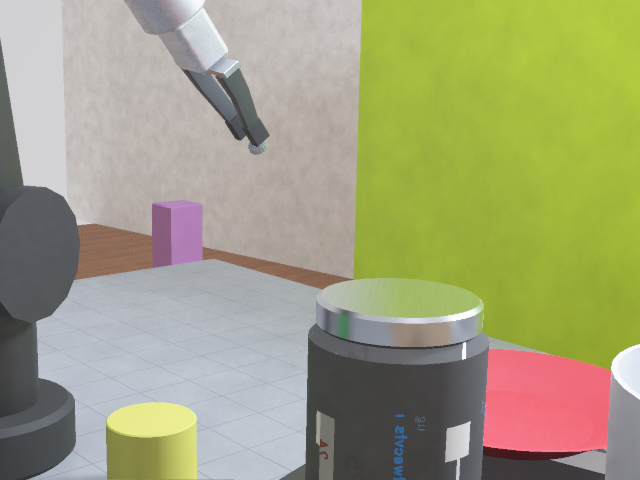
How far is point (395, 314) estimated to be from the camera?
40.9 cm

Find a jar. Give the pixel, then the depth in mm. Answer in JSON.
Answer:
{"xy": [396, 382], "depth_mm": 404}

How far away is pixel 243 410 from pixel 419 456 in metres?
0.262

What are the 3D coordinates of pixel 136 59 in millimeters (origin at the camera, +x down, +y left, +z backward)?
(-964, 980, -4804)

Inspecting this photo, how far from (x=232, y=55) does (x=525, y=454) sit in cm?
394.4

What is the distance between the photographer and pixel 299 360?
2.512ft

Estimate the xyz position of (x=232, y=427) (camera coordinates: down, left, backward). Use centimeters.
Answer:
(12.9, 6.0, -62.0)

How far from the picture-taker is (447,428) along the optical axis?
0.413 m

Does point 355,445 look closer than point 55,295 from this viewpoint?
Yes

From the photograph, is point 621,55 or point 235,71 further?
point 621,55

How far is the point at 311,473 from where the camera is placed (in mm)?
442

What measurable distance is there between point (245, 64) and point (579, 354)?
11.161 ft

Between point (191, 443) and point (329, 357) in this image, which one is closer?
point (329, 357)

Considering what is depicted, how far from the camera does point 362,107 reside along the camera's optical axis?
1.307 metres

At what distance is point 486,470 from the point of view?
0.561 metres

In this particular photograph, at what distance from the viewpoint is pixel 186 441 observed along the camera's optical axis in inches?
19.96

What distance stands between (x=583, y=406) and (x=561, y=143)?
487 mm

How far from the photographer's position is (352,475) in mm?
418
